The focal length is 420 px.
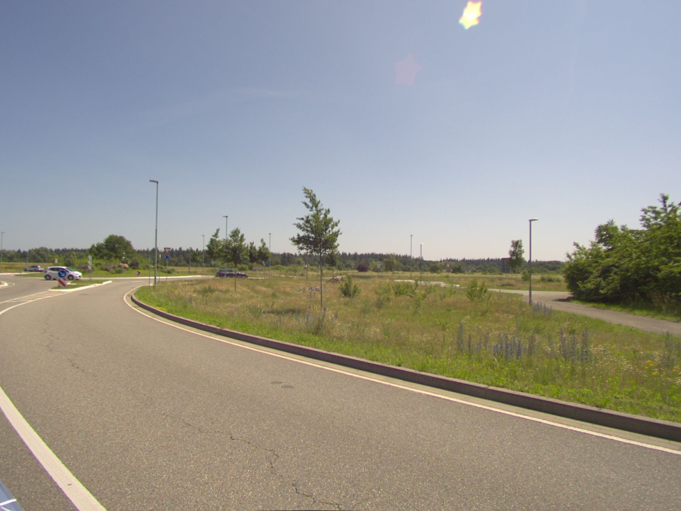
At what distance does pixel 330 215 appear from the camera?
19732 millimetres

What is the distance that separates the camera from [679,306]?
23450 millimetres

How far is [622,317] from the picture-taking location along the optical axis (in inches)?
873

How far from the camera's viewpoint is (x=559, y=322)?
16762mm

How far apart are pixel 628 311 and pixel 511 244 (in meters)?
34.6

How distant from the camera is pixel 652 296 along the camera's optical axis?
88.1ft

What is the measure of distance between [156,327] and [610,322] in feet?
59.2

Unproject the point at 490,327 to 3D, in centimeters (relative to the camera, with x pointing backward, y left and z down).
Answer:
(-1490, -508, 237)

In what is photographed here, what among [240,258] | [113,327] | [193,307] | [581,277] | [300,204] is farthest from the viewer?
[581,277]

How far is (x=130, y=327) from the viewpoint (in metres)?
11.7

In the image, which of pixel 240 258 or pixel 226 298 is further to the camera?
pixel 240 258

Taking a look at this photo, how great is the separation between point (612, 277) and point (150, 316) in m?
28.3

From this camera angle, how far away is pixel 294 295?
99.2 ft

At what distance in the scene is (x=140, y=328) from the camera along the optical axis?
11690 mm

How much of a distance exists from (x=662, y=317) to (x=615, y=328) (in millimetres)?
7822

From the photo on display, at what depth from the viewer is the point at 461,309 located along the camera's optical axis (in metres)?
20.2

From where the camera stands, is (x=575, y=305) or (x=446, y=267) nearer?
(x=575, y=305)

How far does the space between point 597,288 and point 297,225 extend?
22.8m

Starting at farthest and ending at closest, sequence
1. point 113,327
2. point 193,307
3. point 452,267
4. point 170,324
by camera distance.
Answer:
1. point 452,267
2. point 193,307
3. point 170,324
4. point 113,327

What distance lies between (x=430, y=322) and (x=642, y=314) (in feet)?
45.6

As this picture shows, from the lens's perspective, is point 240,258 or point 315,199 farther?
point 240,258

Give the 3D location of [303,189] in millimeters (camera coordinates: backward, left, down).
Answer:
(-19580, 1754, -2989)

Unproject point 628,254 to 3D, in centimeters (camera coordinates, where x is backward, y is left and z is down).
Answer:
(-2923, -1873, -10)
